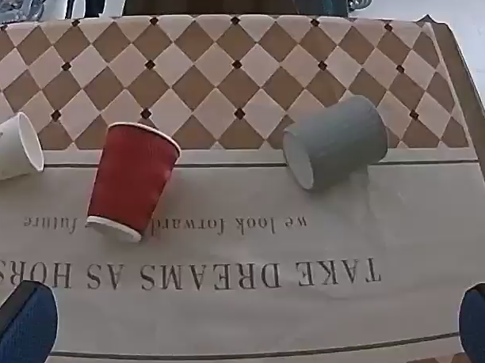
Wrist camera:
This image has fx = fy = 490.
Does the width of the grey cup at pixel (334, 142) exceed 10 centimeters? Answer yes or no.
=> No
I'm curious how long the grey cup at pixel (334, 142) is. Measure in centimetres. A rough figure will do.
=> 12
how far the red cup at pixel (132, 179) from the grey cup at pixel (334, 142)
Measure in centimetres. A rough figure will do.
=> 22
